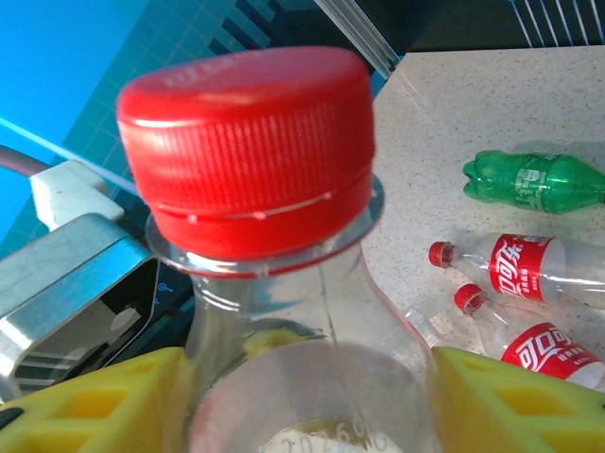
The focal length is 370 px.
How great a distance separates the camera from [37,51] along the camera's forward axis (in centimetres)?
54.3

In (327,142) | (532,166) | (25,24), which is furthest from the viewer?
(25,24)

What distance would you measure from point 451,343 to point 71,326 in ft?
1.322

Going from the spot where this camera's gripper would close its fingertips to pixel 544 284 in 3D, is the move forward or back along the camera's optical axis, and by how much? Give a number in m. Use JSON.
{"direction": "forward", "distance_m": 0.230}

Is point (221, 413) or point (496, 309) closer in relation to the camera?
point (221, 413)

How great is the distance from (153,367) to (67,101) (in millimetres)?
650

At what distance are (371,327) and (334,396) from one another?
0.015 metres

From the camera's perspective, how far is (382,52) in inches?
29.92

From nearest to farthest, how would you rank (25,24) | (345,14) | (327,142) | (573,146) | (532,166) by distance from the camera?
(327,142) → (532,166) → (573,146) → (25,24) → (345,14)

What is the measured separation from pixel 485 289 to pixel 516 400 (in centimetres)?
34.4

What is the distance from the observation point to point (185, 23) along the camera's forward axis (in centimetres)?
61.2

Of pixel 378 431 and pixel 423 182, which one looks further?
pixel 423 182

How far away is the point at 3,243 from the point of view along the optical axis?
55.6 centimetres

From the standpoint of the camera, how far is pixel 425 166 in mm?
559

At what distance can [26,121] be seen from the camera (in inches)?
22.30

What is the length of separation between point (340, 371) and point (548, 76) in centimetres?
55.7

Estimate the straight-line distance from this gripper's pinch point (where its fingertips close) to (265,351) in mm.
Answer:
28

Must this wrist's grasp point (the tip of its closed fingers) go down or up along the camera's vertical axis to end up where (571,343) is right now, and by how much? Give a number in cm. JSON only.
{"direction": "down", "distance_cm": 5.7}

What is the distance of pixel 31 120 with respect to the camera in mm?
568

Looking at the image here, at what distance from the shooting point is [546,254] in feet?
1.062

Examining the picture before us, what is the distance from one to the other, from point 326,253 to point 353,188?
0.46 inches

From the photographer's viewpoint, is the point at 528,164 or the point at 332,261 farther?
the point at 528,164

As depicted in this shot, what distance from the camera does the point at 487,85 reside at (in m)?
0.542

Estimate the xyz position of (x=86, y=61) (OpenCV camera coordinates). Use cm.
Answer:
(-34.0, -26.4, 57.3)

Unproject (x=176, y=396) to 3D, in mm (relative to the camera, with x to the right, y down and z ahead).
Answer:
(-27, 35, 77)

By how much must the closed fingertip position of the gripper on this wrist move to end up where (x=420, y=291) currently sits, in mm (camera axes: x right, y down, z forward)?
(147, 43, 378)

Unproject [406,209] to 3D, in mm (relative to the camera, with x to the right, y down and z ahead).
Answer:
(151, -30, 548)
